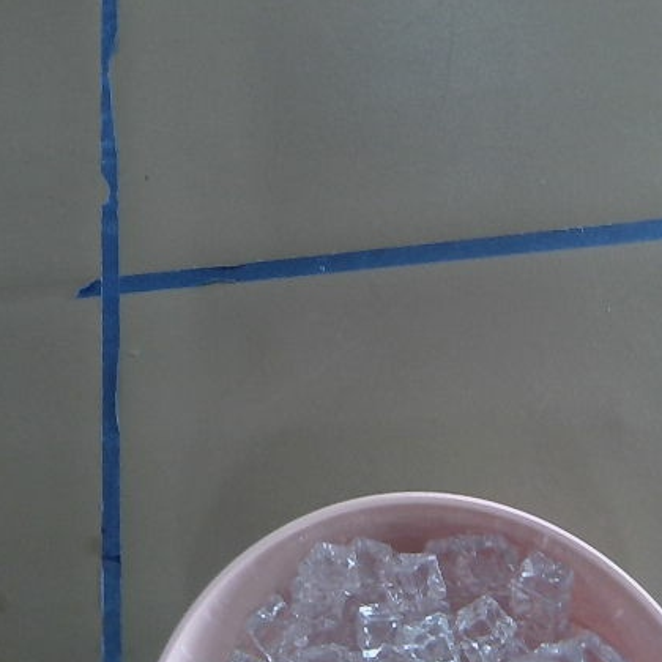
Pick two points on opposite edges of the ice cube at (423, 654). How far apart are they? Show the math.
Actual size ≈ 2.0 cm
Endpoints: (406, 660), (454, 644)
Size in the image = √((454 - 406)² + (660 - 644)²) = 51 px
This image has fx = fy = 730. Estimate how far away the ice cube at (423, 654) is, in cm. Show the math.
Depth = focal length · actual size / size in the image = 730 · 2.0 / 51 = 28.6 cm
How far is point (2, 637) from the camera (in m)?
0.369
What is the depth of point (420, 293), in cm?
36.3
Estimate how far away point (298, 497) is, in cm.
35.7
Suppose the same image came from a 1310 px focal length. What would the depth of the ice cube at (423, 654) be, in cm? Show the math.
Depth = focal length · actual size / size in the image = 1310 · 2.0 / 51 = 51.4 cm
